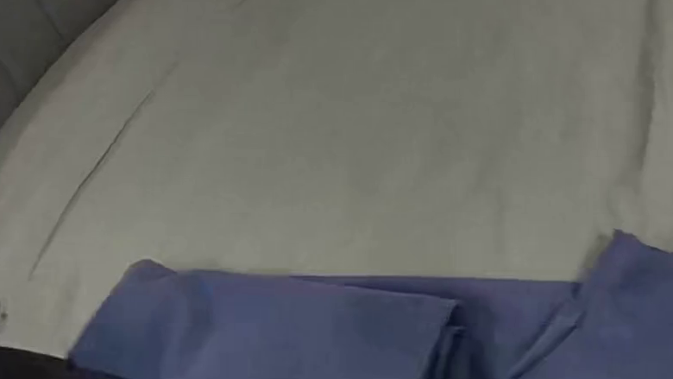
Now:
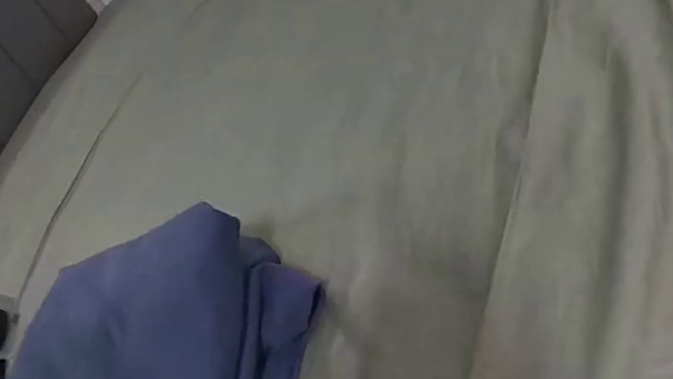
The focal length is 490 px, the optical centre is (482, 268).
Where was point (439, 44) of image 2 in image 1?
[538, 85]
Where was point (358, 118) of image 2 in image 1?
[451, 151]
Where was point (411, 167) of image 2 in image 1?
[515, 217]
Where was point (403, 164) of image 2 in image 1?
[506, 212]
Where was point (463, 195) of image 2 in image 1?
[574, 257]
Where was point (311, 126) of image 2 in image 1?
[395, 149]
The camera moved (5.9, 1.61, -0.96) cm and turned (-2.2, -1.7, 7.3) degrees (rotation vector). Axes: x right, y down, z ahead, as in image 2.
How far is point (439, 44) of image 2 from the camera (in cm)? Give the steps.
Same point in image 1: (538, 85)
Lens distortion: too large to triangulate
Estimated depth ≈ 31.3 cm
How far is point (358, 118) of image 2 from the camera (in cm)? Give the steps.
Same point in image 1: (451, 151)
Lens distortion: too large to triangulate
Estimated depth ≈ 29.5 cm
